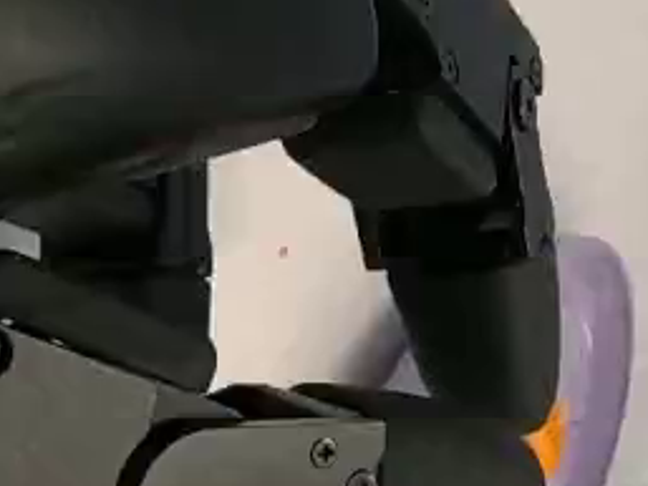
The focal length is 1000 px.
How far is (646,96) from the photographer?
42.2 cm

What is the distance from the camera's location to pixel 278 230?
256mm

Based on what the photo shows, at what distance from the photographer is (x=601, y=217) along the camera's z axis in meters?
0.418

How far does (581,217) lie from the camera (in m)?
0.402

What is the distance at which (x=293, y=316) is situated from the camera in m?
0.271
